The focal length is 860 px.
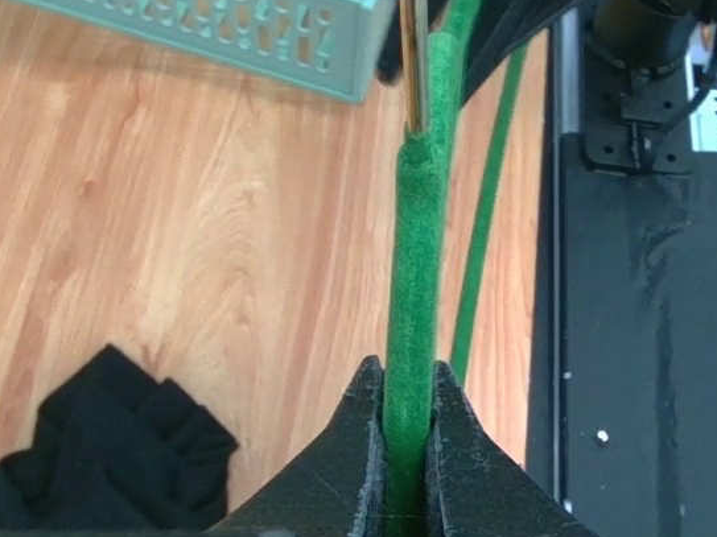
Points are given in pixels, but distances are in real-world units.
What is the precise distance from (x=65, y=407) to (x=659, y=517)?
310 millimetres

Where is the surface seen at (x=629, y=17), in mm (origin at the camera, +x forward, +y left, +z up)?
(512, -165, 152)

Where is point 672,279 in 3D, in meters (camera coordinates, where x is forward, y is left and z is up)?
(0.497, -0.186, -0.006)

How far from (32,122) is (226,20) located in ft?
0.422

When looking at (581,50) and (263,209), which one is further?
(581,50)

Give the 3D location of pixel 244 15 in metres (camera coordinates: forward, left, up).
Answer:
(0.490, 0.063, 0.143)

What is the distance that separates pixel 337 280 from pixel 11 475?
193mm

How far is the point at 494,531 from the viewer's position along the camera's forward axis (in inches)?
3.10

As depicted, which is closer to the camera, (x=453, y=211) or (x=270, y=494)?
(x=270, y=494)

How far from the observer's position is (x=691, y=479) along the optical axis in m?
0.448

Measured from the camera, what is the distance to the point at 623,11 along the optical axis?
511 mm

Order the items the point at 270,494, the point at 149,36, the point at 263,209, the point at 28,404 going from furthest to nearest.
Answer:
1. the point at 149,36
2. the point at 263,209
3. the point at 28,404
4. the point at 270,494

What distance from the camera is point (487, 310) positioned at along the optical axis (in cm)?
48.4

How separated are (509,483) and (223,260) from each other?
1.326 ft

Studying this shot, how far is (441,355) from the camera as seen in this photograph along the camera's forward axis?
472 millimetres

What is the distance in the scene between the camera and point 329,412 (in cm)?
45.4

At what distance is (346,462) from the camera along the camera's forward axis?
0.099 metres

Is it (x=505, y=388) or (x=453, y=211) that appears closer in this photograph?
(x=505, y=388)

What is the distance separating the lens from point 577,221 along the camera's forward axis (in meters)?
0.510

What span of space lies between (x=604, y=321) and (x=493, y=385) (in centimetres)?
7.7

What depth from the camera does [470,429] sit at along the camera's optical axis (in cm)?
11.0

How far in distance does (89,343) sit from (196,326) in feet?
0.183

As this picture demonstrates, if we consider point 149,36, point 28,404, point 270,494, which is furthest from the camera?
point 149,36
